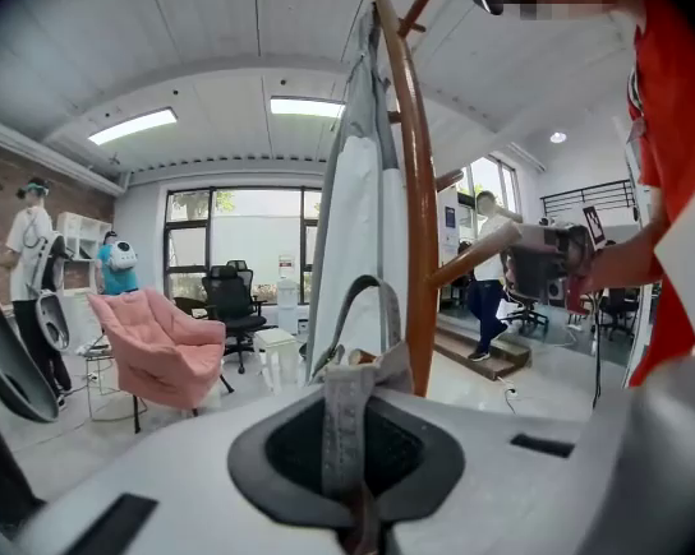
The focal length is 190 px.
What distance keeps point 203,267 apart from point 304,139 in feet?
8.832

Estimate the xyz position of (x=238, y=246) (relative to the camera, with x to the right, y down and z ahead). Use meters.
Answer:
(-1.911, -0.565, 3.113)

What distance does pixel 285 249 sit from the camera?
3.355 meters

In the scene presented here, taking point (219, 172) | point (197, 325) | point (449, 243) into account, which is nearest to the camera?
point (197, 325)

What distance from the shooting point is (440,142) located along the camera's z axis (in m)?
2.562

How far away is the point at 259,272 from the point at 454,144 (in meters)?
3.867

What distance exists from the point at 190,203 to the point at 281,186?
1.719m

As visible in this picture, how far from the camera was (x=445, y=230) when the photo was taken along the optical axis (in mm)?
4167

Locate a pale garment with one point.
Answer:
(360,223)

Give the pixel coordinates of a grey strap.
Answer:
(343, 408)

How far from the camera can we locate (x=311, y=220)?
347.3cm

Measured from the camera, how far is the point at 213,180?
2.758 metres

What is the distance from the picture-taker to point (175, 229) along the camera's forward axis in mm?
2764

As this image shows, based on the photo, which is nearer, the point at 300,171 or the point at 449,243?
the point at 300,171

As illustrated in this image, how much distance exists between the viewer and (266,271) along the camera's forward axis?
3.253 metres

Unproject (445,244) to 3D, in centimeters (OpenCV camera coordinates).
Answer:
(222.7, -78.0, 417.1)

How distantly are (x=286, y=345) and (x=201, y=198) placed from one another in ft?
10.735

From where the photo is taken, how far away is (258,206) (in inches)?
126.80

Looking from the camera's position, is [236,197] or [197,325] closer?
[197,325]
